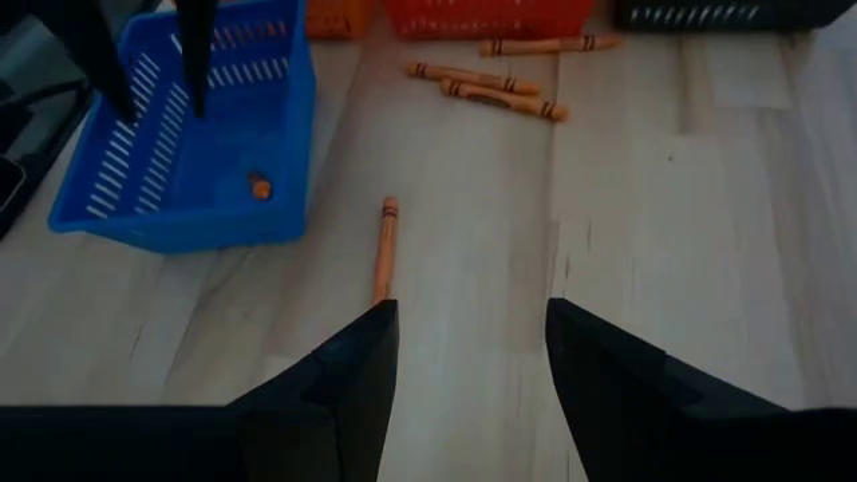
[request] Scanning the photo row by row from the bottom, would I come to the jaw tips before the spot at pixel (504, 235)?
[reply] yes
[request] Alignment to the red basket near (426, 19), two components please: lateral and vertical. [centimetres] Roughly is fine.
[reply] left: 2cm; up: 9cm
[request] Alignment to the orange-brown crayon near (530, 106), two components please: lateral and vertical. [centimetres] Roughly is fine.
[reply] right: 5cm; up: 4cm
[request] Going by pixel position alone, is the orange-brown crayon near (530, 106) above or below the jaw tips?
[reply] above
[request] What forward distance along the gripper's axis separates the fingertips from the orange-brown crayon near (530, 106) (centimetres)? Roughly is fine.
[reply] approx. 18cm
